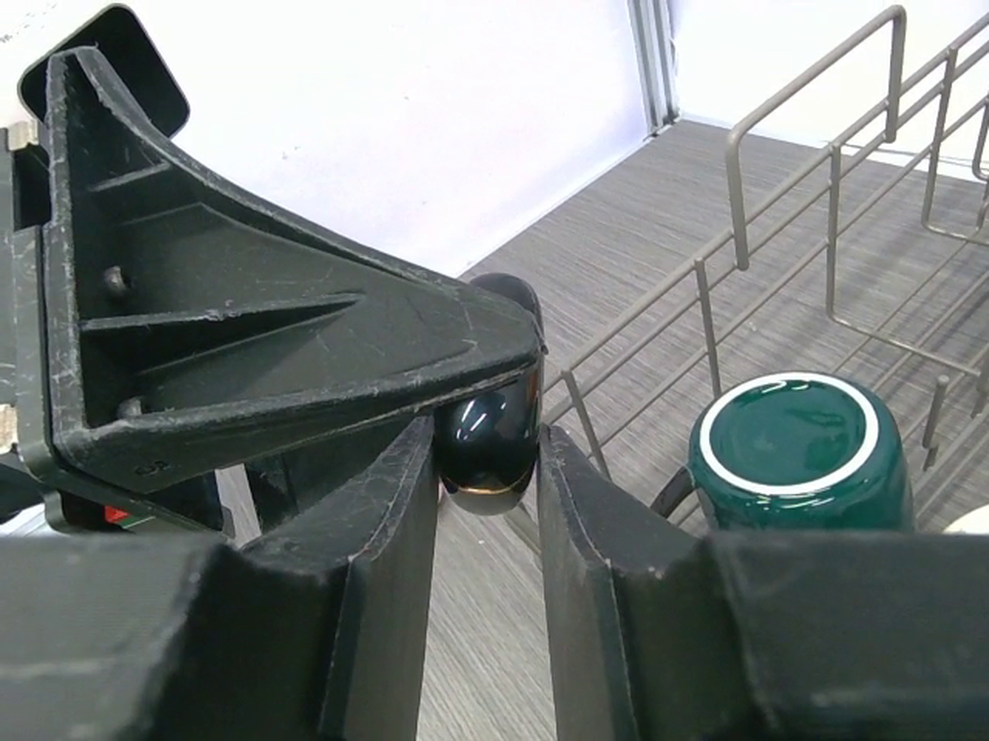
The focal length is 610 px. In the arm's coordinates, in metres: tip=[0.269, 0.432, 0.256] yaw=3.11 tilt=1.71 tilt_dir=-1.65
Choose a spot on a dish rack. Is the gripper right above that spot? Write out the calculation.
Dish rack: pixel (929, 301)
Spot straight below the gripper: (485, 442)
Offset right in the picture ~ 0.247 m
Offset up in the picture ~ 0.241 m
Picture right, in the arm's axes = (cos(yaw), sin(yaw)) = (cos(3.11), sin(3.11)) = (-1.000, 0.032)
Picture up, in the arm's axes = (-sin(yaw), cos(yaw)) = (-0.032, -1.000)
Move = offset right * picture right + offset up * picture up = 0.247 * (-1.000, 0.032) + 0.241 * (-0.032, -1.000) = (-0.255, -0.233) m
Goal = tip + move = (0.269, 0.432) + (-0.255, -0.233) = (0.014, 0.199) m
Length of the move = sqrt((-0.255)**2 + (-0.233)**2) = 0.345 m
Lined up (within 0.02 m)? 0.345 >= 0.02, so no
